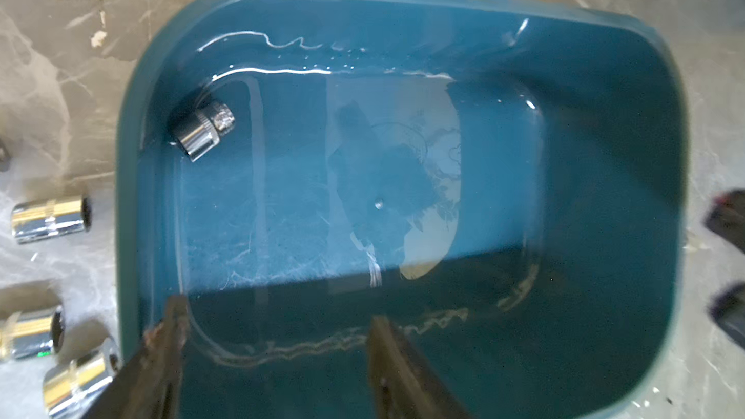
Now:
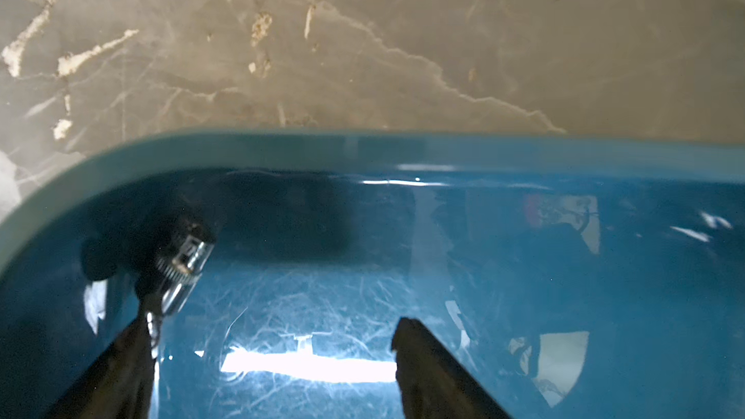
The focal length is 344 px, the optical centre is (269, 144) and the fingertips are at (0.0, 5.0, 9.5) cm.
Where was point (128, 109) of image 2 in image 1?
[153, 23]
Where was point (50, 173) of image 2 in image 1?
[88, 74]
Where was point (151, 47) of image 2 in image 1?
out of view
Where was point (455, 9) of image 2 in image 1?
out of view
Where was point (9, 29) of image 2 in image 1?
out of view
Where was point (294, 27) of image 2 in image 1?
out of view
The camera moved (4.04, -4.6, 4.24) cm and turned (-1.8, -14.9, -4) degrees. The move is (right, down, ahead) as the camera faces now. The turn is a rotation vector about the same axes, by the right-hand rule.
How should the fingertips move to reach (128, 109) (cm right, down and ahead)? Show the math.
In image 1: (153, 23)
Lens distortion: small
With the camera's turn undone = (153, 23) rotated by (1.8, 14.9, 4) degrees = (254, 12)
Parallax in x = 254 - 128 = 126 px
Pixels from centre = 254 - 269 = -15 px
Depth = (focal length × move right - pixels from centre × move ahead) / parallax = (344 × 4.04 - (-15) × 4.24) / 126 = (1389.76 - (-63.6)) / 126 = 1453.36 / 126 = 11.5 cm
Right of the camera = (x - centre x) × depth / focal length = (128 - 269) × 11.5 / 344 = -4.7 cm
Down from the camera = (y - centre y) × depth / focal length = (109 - 144) × 11.5 / 344 = -1.2 cm
Offset = (right, down, depth) - fingertips = (-4.7, -1.2, 11.5) - (0.0, 5.0, 9.5) = (-4.7, -6.2, 2.0) cm
Is that point where the fingertips would close? no
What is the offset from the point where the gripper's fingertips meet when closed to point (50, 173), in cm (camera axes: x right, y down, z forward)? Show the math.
In image 1: (88, 74)
Lens distortion: small
With the camera's turn undone = (88, 74) rotated by (1.8, 14.9, 4) degrees = (195, 61)
Parallax in x = 195 - 50 = 145 px
Pixels from centre = 195 - 269 = -74 px
Depth = (focal length × move right - pixels from centre × move ahead) / parallax = (344 × 4.04 - (-74) × 4.24) / 145 = (1389.76 - (-313.76)) / 145 = 1703.52 / 145 = 11.7 cm
Right of the camera = (x - centre x) × depth / focal length = (50 - 269) × 11.7 / 344 = -7.4 cm
Down from the camera = (y - centre y) × depth / focal length = (173 - 144) × 11.7 / 344 = 1.0 cm
Offset = (right, down, depth) - fingertips = (-7.4, 1.0, 11.7) - (0.0, 5.0, 9.5) = (-7.4, -4.0, 2.2) cm
Is that point where the fingertips would close? no
